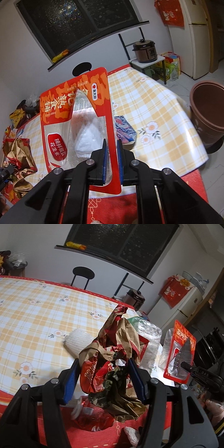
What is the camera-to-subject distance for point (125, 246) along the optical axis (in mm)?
1116

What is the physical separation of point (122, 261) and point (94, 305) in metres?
1.24

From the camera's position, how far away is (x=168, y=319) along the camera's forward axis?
1575mm

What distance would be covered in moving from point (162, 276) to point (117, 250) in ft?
2.99

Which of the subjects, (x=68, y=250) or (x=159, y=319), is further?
(x=159, y=319)

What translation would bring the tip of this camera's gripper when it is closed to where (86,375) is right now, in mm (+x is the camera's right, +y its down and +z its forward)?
(-14, 4, -38)

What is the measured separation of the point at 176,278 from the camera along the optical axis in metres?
1.39

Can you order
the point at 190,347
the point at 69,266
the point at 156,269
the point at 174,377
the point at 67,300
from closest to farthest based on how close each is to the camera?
the point at 174,377 < the point at 190,347 < the point at 67,300 < the point at 69,266 < the point at 156,269

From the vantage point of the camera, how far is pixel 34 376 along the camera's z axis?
0.672 feet

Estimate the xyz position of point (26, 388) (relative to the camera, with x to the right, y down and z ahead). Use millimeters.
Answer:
(-62, 39, 52)

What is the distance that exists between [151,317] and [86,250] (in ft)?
5.20

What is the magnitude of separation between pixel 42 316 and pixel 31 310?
65 millimetres

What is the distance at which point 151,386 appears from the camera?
0.229 ft

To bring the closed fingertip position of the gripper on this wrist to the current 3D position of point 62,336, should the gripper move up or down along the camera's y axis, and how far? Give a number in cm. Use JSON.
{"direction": "up", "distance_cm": 3.2}

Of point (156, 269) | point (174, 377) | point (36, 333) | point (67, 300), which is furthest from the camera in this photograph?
point (156, 269)

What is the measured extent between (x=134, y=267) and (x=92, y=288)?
77.0 centimetres

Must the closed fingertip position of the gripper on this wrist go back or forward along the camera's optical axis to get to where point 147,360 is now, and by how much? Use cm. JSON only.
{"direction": "forward", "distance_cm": 15.0}

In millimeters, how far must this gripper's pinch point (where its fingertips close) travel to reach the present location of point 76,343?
190

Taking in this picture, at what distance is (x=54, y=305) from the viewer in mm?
408

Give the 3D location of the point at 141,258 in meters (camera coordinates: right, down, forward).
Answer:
(0.513, -1.248, 1.342)

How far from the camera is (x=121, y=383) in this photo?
0.338 ft

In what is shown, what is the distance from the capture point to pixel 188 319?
5.384 ft

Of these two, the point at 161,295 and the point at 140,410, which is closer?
the point at 140,410

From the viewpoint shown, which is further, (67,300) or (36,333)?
(67,300)

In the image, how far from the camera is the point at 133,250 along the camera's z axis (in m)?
1.20

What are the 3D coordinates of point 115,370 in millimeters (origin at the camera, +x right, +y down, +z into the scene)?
(4, 35, 103)

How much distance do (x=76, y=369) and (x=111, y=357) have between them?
0.119 feet
